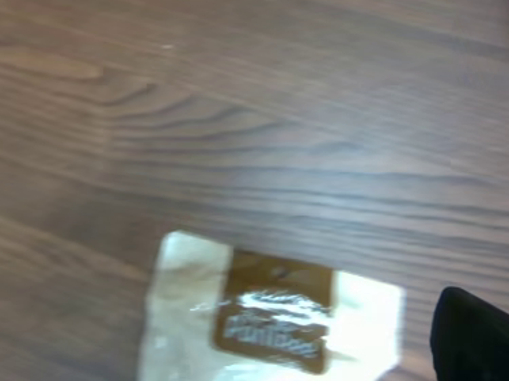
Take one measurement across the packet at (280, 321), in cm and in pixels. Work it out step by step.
Real size: about 16.2 cm
Edges: (147, 315), (399, 328)
Size in pixels = sqrt((399 - 147)^2 + (328 - 315)^2) = 252 px
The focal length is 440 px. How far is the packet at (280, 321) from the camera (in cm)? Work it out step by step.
Distance from the camera = focal length * real size / size in pixels = 440 * 16.2 / 252 = 28.3 cm
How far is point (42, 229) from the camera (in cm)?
30.7
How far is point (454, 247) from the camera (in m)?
0.283
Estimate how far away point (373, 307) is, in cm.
28.0
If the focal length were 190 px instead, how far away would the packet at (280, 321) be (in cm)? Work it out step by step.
Distance from the camera = focal length * real size / size in pixels = 190 * 16.2 / 252 = 12.2 cm
